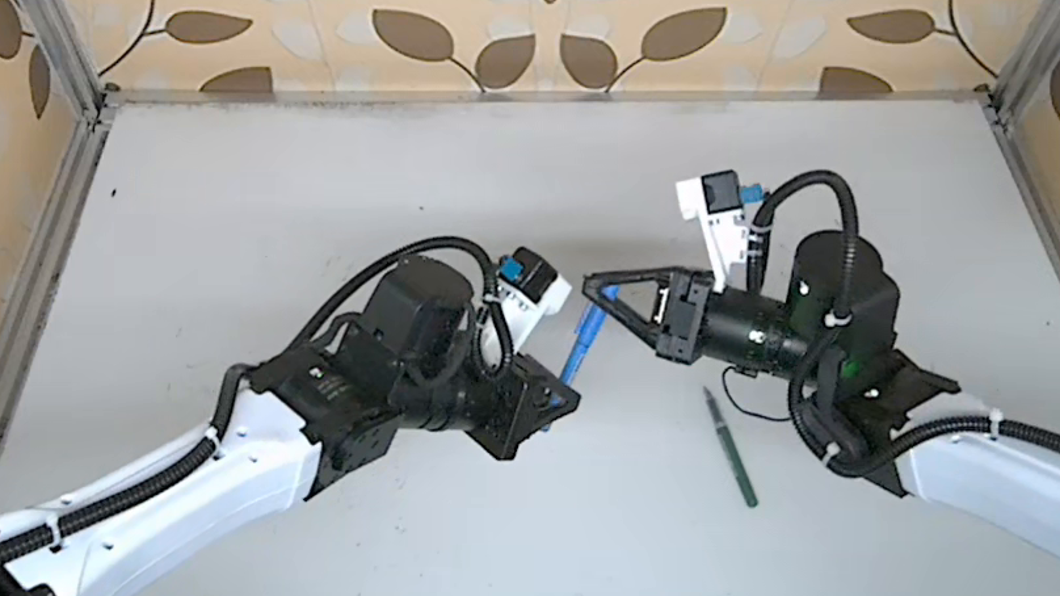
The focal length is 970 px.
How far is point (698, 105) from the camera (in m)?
1.22
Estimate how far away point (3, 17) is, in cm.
108.7
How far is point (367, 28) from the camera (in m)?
1.18
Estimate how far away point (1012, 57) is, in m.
1.20
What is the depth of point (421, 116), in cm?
121.9
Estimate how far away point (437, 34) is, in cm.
118.8
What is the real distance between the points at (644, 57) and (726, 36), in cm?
10.2
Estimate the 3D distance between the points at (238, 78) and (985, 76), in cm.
95.8
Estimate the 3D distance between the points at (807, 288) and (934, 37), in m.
0.68
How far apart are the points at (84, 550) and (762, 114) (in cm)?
97.6
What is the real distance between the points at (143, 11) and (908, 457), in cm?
96.6
